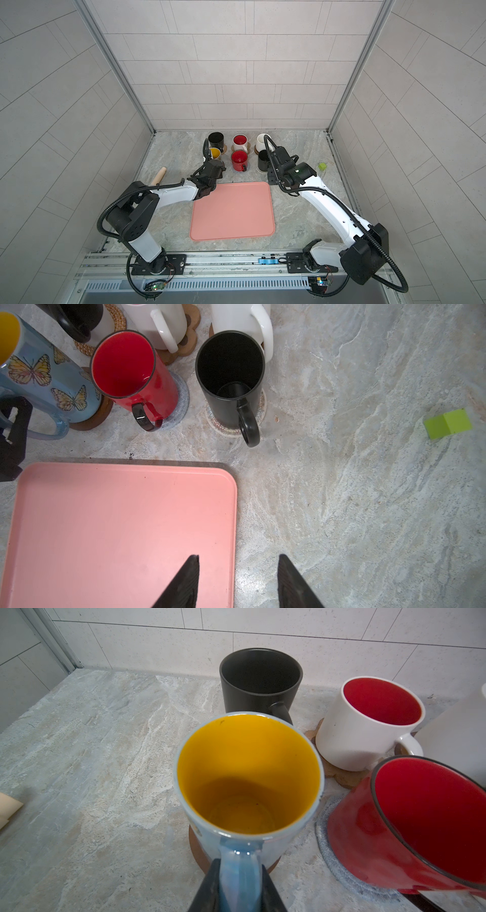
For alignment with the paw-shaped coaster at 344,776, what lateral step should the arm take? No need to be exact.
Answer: Roughly 15cm right for the paw-shaped coaster at 344,776.
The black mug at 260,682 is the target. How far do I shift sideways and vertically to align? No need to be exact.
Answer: 4cm right and 8cm up, roughly.
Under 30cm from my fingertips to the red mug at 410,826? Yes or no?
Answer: Yes.
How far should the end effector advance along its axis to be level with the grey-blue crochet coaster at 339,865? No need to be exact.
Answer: 6cm or so.
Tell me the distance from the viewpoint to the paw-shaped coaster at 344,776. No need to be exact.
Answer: That's 23cm.
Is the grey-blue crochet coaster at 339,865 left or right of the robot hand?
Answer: It's right for the grey-blue crochet coaster at 339,865.
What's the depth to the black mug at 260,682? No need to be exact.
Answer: Looks like 23cm.
